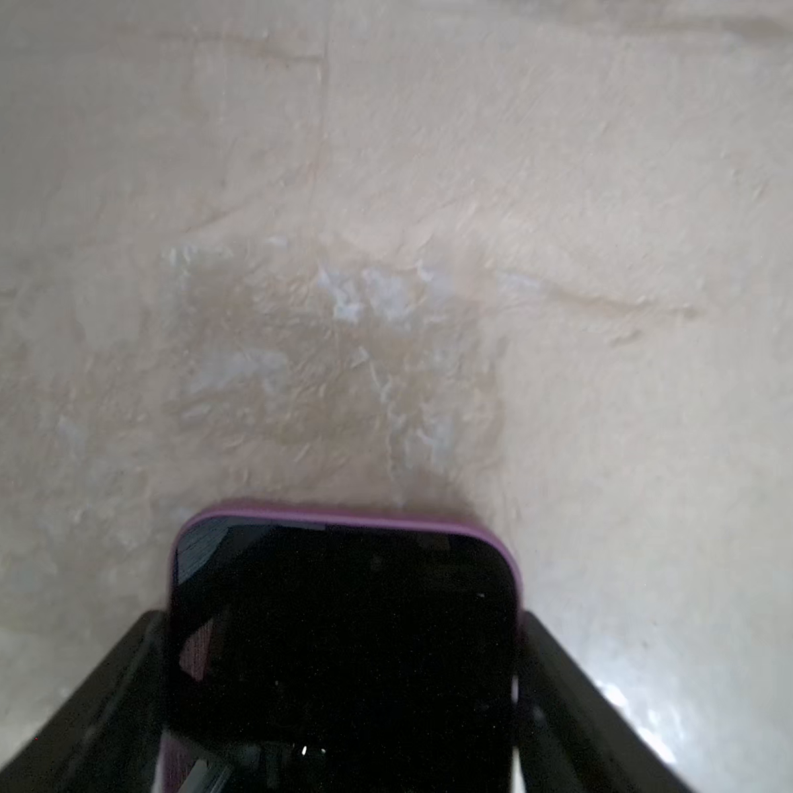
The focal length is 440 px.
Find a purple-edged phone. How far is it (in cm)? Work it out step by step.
Pixel: (341, 640)
Endpoints: (166, 646), (515, 659)
Span in pixels = √((515 − 166)² + (659 − 646)²) = 349 px
True span ≈ 7.0 cm
Distance from the camera = focal length × true span / span in pixels = 440 × 7.0 / 349 = 8.8 cm
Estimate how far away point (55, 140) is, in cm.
9.6
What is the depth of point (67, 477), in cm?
9.5
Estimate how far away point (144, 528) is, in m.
0.095
